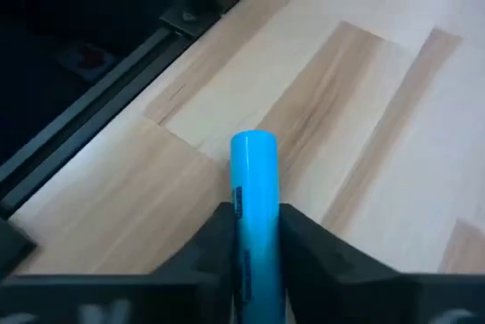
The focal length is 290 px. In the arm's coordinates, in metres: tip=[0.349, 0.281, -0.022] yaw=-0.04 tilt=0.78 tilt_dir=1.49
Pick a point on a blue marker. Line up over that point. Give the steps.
Blue marker: pixel (253, 194)
Spot straight below the gripper: (258, 213)
Offset right in the image ≈ -0.003 m
Offset up in the image ≈ 0.002 m
Image right, in the arm's axes = (cos(yaw), sin(yaw)) = (cos(-0.04), sin(-0.04)) = (0.999, -0.040)
Image up, in the arm's axes = (-sin(yaw), cos(yaw)) = (0.040, 0.999)
Move = offset right · image right + offset up · image up = -0.003 · (0.999, -0.040) + 0.002 · (0.040, 0.999) = (-0.003, 0.002) m
New position = tip + move = (0.349, 0.281) + (-0.003, 0.002) = (0.346, 0.283) m
Distance to move = √((-0.003)² + 0.002²) = 0.004 m
Lined up before the move (within 0.02 m)? 0.004 < 0.02, so yes
